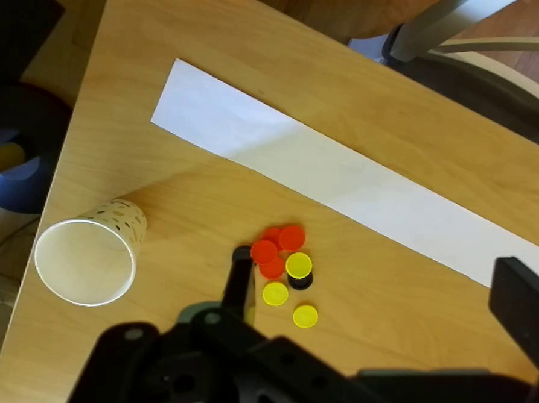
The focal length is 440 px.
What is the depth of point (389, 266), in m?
0.555
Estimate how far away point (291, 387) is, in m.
0.084
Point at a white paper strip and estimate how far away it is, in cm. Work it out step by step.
Pixel: (325, 174)
Edges: (370, 228), (399, 174)
Apparent span = √((399 - 370)² + (228 - 174)²) = 61 px
Physical span ≈ 7.2 cm
Depth = focal length × physical span / apparent span = 440 × 7.2 / 61 = 51.9 cm
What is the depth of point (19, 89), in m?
1.140
